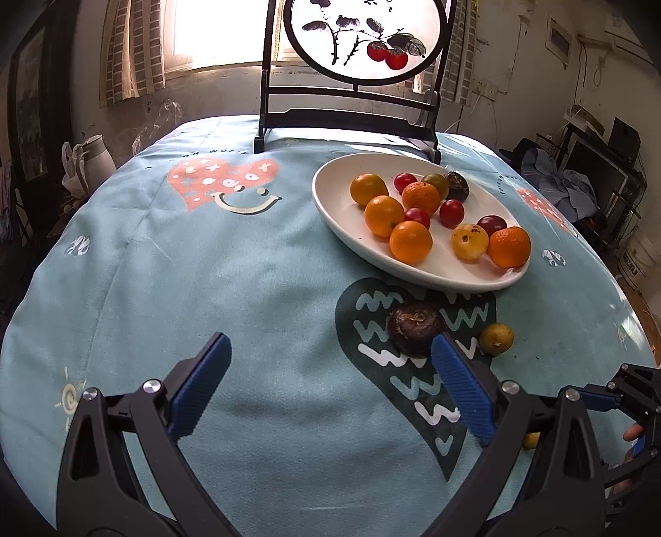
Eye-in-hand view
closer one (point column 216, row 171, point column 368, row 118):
point column 216, row 171
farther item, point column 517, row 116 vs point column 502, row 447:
point column 517, row 116
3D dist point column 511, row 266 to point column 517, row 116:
1.43 m
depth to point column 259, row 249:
0.22 m
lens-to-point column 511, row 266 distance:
0.20 m
